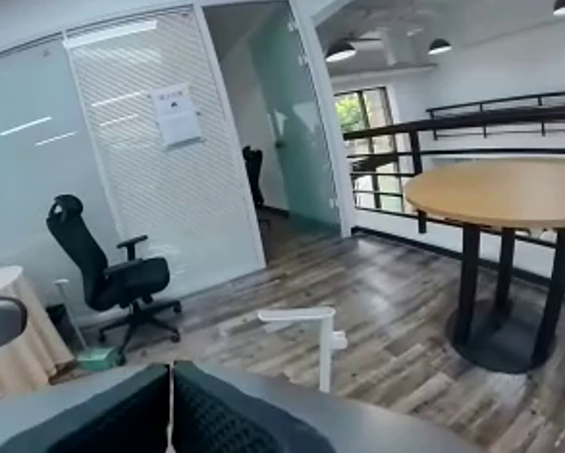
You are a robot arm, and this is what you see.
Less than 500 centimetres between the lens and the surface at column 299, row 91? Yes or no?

yes

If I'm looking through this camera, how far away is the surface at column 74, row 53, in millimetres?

roughly 1603 millimetres

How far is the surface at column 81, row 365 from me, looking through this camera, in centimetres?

roughly 141.4 centimetres

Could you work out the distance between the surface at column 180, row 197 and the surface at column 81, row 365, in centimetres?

roughly 142.3 centimetres

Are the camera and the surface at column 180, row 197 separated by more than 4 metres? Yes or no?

no

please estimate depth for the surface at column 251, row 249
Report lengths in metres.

roughly 2.564 metres

